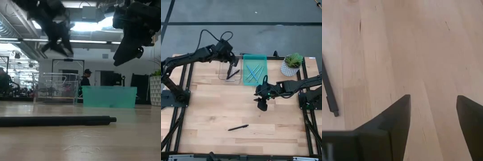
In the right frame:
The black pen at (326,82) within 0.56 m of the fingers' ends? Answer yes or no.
Yes.
